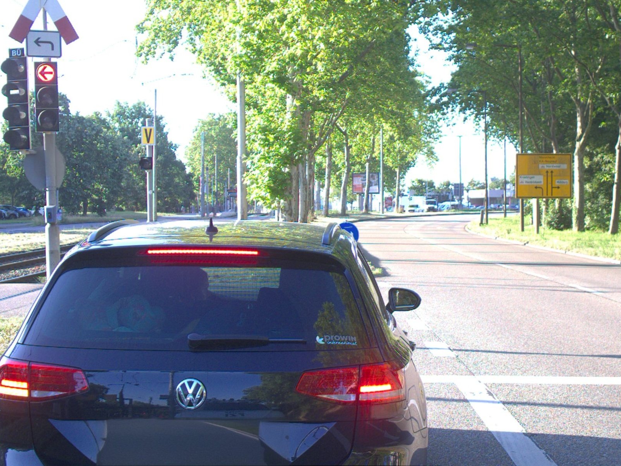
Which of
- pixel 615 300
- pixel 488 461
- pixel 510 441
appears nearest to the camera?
pixel 488 461

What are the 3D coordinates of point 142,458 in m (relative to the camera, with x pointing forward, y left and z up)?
(4.76, 0.60, -0.80)

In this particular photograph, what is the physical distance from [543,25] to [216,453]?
69.3 metres

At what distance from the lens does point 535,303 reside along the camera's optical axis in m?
22.2

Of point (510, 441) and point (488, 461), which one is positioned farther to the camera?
point (510, 441)

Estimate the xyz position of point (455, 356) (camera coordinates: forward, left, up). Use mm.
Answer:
(13839, -1510, -1275)

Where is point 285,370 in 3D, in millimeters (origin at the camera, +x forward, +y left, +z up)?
(4779, 90, -490)

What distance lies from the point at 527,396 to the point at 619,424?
143 centimetres

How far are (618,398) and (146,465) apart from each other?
22.9ft

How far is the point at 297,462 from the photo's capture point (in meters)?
4.73

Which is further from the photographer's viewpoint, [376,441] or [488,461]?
[488,461]

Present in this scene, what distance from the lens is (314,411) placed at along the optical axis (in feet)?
15.6

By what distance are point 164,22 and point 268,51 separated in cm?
2475

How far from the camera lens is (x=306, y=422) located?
15.6 feet

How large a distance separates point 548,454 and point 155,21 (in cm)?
5482

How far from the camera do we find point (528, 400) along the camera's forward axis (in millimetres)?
10706

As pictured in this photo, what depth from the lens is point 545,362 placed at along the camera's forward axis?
532 inches

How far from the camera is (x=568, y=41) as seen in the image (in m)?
62.6

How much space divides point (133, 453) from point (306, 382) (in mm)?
675

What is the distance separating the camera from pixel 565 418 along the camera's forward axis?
9960 millimetres

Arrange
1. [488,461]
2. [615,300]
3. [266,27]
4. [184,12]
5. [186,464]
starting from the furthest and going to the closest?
[184,12]
[266,27]
[615,300]
[488,461]
[186,464]

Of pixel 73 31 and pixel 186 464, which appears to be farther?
pixel 73 31

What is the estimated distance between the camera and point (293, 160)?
40.6 meters
